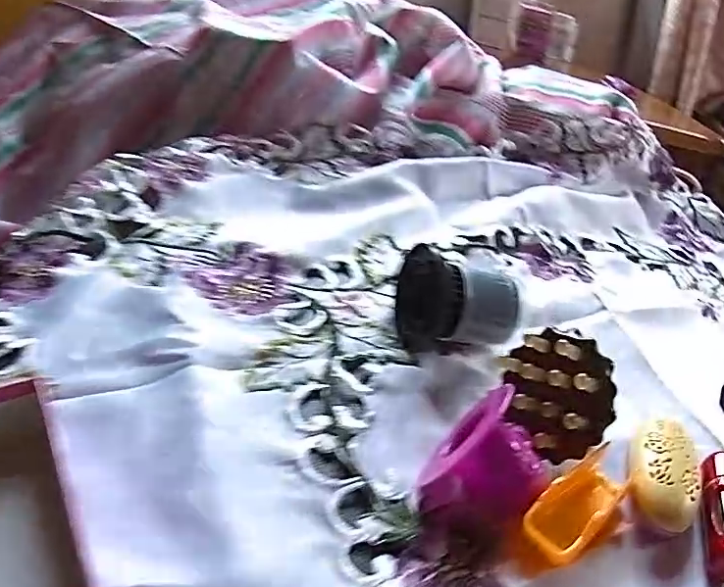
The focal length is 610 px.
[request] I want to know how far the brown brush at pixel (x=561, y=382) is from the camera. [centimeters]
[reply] I'd say 26.2 cm.
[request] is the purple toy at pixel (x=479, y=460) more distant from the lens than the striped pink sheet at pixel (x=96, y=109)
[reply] no
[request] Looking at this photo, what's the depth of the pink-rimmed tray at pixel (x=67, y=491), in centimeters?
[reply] Around 17.8 cm.
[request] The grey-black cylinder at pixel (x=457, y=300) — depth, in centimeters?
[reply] It's 31.4 cm away.
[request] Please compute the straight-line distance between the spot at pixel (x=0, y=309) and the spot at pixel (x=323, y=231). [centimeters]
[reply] About 22.1 cm apart.
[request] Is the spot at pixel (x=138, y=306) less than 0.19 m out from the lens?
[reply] no
